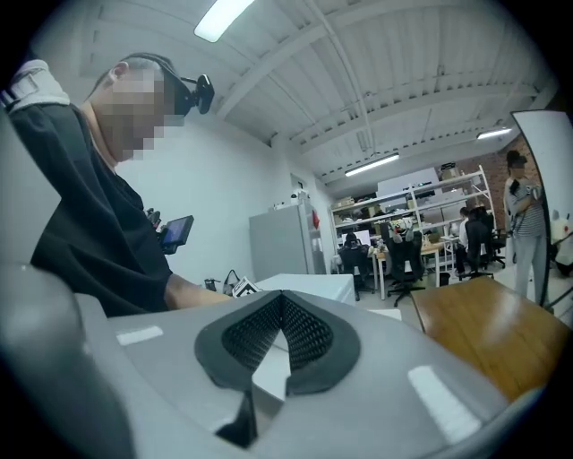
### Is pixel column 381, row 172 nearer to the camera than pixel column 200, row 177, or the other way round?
Pixel column 200, row 177

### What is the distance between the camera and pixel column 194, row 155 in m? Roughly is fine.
1.0 metres

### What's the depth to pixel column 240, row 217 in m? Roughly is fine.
1.3 metres

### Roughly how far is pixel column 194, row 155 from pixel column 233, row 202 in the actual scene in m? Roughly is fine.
0.6 metres

